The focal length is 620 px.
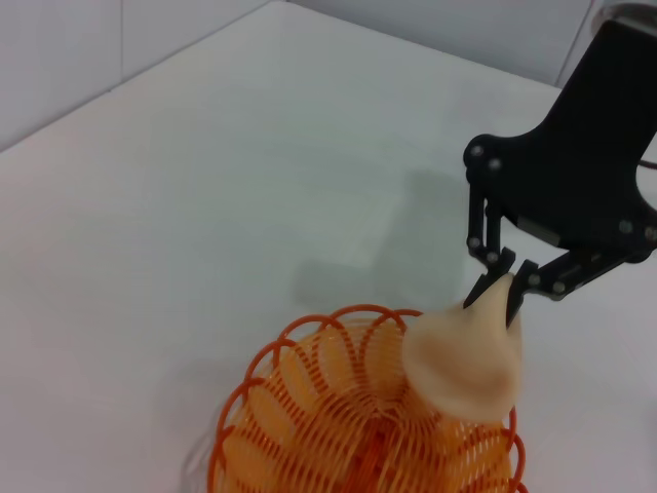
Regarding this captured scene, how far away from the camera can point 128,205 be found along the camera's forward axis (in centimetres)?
45.2

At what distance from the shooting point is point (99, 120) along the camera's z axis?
53.1 cm

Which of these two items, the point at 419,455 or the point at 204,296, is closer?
the point at 419,455

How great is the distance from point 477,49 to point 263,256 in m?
0.546

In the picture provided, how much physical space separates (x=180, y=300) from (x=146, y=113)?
23.7 centimetres

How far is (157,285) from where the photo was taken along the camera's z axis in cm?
39.6

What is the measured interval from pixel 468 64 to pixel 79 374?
0.660 meters

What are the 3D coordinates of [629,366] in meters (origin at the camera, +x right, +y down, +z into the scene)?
(0.208, 0.079, 0.427)

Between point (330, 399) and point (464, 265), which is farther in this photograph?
point (464, 265)

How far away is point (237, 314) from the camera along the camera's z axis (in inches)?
15.37

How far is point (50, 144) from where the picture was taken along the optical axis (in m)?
0.489

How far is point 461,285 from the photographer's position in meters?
0.458

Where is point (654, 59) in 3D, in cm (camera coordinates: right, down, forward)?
(11.6, -6.6, 22.0)

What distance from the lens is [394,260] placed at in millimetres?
465

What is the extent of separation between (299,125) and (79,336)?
0.318 meters

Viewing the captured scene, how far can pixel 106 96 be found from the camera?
56.6 centimetres

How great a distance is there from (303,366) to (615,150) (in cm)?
17.4

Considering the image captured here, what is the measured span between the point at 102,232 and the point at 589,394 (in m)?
0.334

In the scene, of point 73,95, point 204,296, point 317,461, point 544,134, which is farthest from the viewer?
point 73,95

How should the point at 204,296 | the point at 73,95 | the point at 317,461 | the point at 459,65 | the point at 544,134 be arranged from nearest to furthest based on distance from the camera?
the point at 544,134, the point at 317,461, the point at 204,296, the point at 73,95, the point at 459,65

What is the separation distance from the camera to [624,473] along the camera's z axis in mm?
355

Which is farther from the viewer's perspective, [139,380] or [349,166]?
[349,166]

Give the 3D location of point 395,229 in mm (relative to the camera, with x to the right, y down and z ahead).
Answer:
(59, -16, 496)
